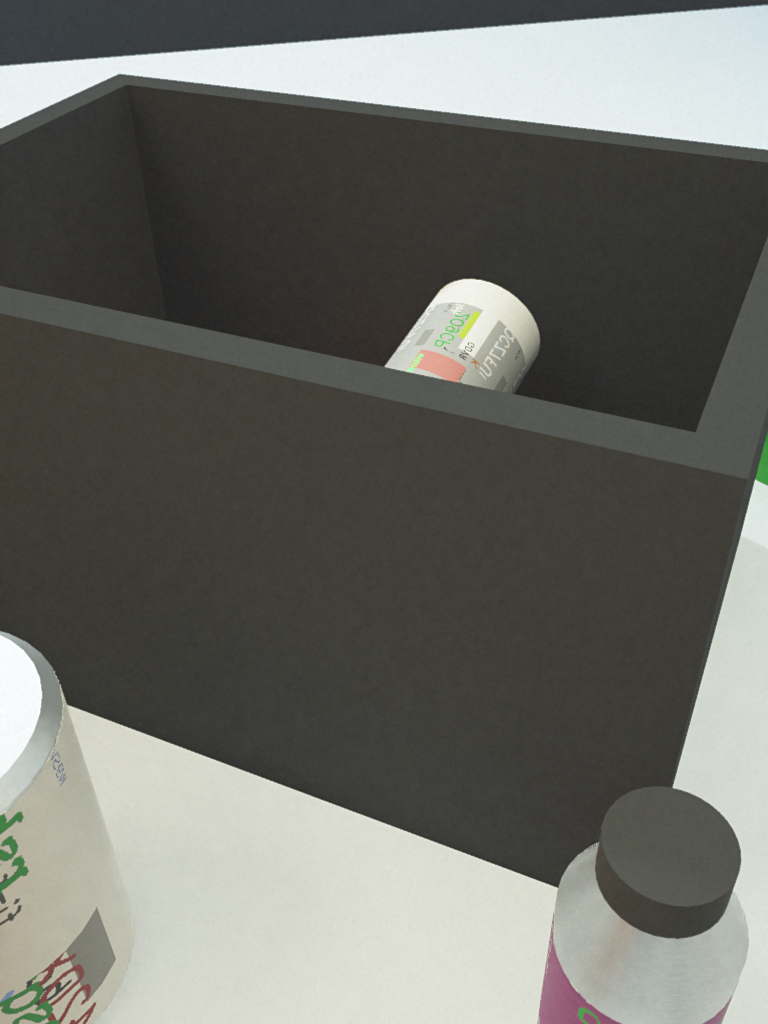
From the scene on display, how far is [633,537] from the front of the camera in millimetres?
231

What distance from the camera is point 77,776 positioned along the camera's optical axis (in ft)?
0.846

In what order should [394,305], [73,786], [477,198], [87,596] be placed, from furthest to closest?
[394,305]
[477,198]
[87,596]
[73,786]

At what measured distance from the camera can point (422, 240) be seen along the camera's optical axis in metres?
0.422

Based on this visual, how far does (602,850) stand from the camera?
224mm

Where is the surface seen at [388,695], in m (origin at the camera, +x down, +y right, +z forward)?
(0.054, 0.001, 0.303)

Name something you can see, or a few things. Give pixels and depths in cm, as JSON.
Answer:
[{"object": "bottle", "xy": [648, 918], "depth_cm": 21.8}]

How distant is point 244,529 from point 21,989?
0.131 metres

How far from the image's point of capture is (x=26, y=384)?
288 millimetres

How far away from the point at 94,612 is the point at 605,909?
0.194 meters

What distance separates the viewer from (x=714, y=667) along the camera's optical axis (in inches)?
15.60

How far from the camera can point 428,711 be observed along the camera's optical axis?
299mm

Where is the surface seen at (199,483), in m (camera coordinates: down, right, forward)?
(-0.008, -0.051, 0.282)

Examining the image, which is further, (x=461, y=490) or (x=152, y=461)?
(x=152, y=461)

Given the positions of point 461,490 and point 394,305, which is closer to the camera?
point 461,490

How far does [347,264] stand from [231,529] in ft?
0.639

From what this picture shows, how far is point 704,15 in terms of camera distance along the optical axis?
3.890 feet

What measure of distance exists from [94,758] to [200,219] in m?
0.242
